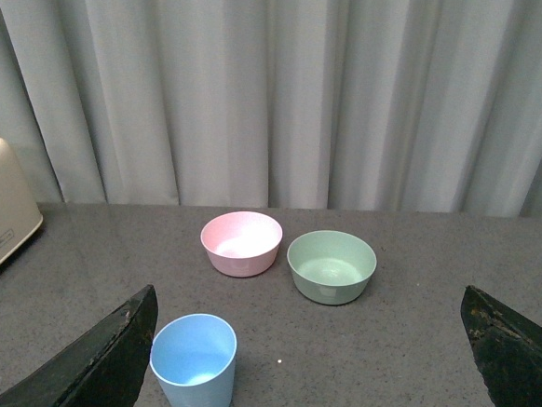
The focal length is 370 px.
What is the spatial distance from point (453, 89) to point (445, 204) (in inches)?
8.29

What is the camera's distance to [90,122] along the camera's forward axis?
647 millimetres

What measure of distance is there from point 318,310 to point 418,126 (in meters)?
0.393

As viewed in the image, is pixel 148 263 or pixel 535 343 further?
pixel 148 263

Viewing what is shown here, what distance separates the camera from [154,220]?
663mm

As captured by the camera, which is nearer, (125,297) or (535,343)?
(535,343)

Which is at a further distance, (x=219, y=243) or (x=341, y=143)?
(x=341, y=143)

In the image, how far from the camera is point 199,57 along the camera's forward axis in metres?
0.576

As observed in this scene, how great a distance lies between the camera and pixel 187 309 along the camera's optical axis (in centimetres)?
47.5

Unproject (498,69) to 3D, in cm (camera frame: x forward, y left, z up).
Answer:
(57.2, -35.2, 20.7)

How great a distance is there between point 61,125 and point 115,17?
204mm

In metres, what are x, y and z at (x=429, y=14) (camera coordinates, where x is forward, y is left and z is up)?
(0.567, -0.242, 0.289)

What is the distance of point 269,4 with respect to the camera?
558 millimetres

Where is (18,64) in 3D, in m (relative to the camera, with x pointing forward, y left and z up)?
(0.596, 0.406, 0.223)

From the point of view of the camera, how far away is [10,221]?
553 millimetres

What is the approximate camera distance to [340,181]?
0.709 m

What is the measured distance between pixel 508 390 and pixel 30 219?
680 mm

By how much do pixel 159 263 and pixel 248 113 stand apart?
0.276m

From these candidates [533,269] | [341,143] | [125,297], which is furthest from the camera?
[341,143]

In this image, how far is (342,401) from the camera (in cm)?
36.3

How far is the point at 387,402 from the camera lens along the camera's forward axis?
362 mm

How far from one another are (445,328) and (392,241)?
185 mm

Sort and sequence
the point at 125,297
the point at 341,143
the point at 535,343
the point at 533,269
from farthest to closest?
the point at 341,143 > the point at 533,269 > the point at 125,297 > the point at 535,343
